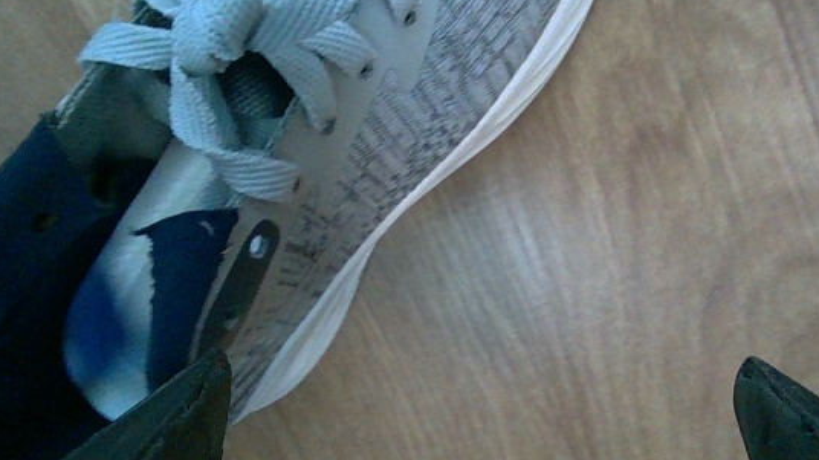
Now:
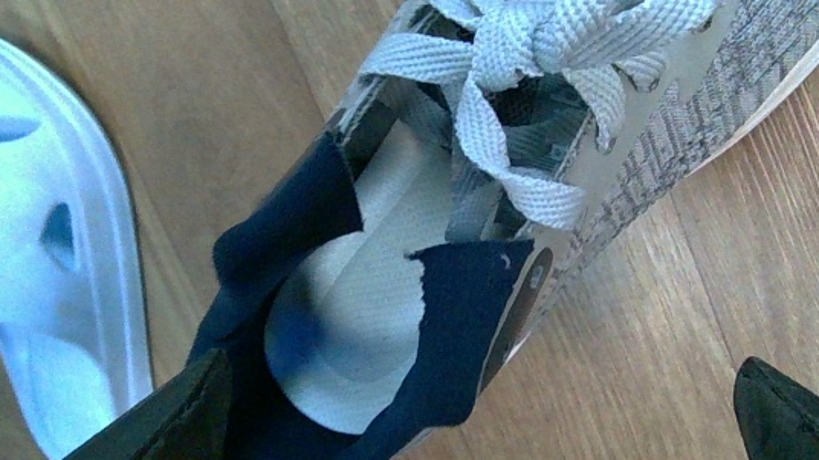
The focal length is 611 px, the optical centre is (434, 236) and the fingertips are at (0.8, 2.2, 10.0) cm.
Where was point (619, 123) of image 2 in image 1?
[329, 105]
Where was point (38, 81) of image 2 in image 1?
out of view
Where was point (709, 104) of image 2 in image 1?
[437, 93]
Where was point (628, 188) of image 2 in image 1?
[370, 171]
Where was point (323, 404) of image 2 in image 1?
[119, 400]
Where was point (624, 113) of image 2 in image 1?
[333, 97]
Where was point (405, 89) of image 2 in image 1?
[141, 80]
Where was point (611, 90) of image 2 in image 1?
[315, 75]
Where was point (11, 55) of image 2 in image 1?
out of view
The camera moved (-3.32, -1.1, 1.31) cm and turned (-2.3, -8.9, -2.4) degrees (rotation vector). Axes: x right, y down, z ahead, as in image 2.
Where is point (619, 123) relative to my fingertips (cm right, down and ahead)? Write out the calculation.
Match in image 1: (329, 105)
Lens distortion: small
With the camera's turn undone = (329, 105) rotated by (2.3, 8.9, 2.4) degrees = (430, 79)
Shift in x = 430 - 619 = -189 px
Pixels from centre = 430 - 434 = -4 px
Depth = (focal length * move right - pixels from centre * move ahead) / shift = (611 * (-3.32) - (-4) * 1.31) / (-189) = (-2028.52 - (-5.24)) / (-189) = -2023.28 / (-189) = 10.7 cm
Right of the camera = (x - centre x) * depth / focal length = (619 - 434) * 10.7 / 611 = 3.2 cm
Down from the camera = (y - centre y) * depth / focal length = (123 - 236) * 10.7 / 611 = -2.0 cm
From the fingertips = (right, down, depth) - fingertips = (3.2, -2.0, 10.7) - (0.8, 2.2, 10.0) = (2.4, -4.2, 0.7) cm
Between the fingers? no
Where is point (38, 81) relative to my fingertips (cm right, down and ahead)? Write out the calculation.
Match in image 1: out of view, so can't triangulate
Depth by eye: about 25.6 cm
Right of the camera: about -16.8 cm
Down from the camera: about -6.6 cm
From the fingertips = (right, down, depth) - fingertips = (-16.8, -6.6, 25.6) - (0.8, 2.2, 10.0) = (-17.6, -8.8, 15.6) cm
Between the fingers? no
